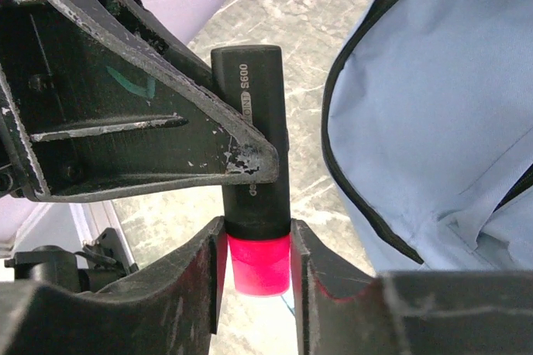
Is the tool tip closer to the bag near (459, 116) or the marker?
the marker
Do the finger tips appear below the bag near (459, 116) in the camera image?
yes
